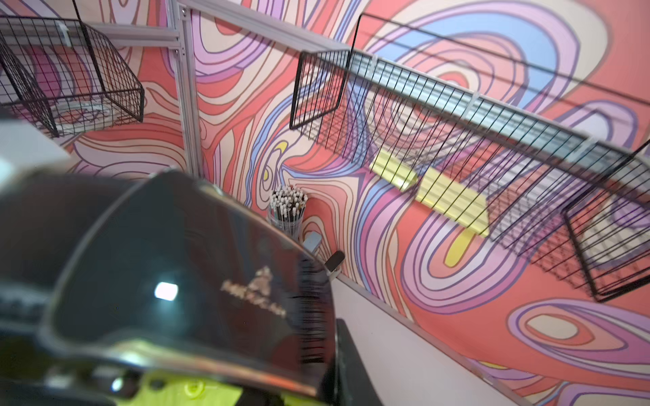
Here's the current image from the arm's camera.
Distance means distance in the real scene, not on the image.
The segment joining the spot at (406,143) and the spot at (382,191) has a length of 10.9 cm.
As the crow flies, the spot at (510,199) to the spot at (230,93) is 63.2 cm.
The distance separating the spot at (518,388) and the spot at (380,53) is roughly 72.6 cm.
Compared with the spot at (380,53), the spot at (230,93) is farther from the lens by 19.3 cm.
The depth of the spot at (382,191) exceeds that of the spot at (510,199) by 11.6 cm.
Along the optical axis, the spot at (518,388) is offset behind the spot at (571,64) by 22.0 cm.
